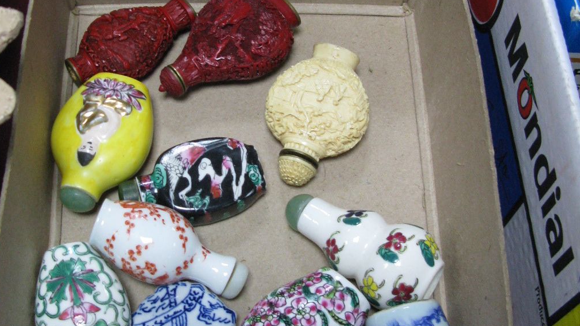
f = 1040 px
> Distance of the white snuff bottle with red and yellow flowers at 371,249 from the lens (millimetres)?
approximately 444 mm
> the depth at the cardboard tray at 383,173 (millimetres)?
approximately 500 mm
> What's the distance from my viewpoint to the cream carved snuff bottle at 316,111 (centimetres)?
approximately 47.1 cm
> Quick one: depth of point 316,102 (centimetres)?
approximately 47.2 cm
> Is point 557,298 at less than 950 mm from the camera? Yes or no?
yes
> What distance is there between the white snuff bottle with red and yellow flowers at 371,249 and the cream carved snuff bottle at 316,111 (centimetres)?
approximately 6.9 cm
